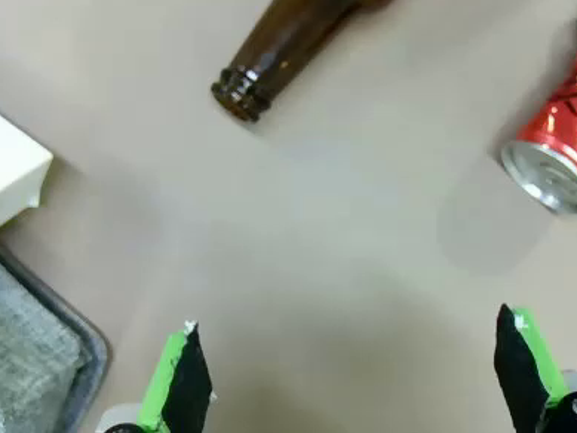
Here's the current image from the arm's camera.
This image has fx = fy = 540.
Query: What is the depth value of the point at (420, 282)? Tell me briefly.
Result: Roughly 25.4 centimetres from the viewpoint.
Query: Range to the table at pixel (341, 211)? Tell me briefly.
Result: It's about 25.4 centimetres away.
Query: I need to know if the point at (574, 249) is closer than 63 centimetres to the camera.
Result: yes
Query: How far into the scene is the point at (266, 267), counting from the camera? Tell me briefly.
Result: Estimated at 25.1 centimetres.
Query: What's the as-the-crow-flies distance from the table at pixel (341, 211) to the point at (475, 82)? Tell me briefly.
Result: It comes to 9.8 centimetres.
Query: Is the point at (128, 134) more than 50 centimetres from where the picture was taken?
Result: no
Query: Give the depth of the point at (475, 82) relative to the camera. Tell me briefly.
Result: 26.3 centimetres from the camera.
